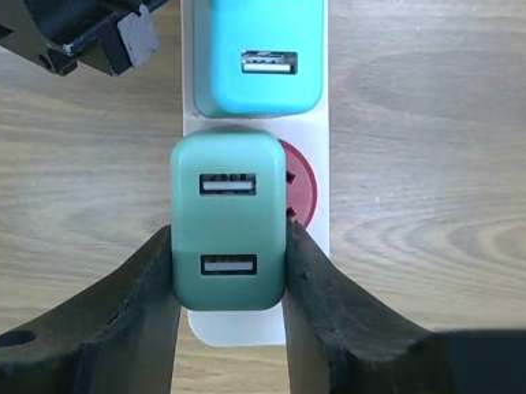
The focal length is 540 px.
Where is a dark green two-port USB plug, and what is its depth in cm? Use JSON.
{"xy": [228, 219], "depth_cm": 12.7}
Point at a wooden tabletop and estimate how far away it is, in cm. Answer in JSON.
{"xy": [495, 110], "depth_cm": 22.5}
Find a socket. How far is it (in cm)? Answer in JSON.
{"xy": [238, 326], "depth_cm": 17.4}
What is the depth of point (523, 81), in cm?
22.2
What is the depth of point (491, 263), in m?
0.244
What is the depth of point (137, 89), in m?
0.224
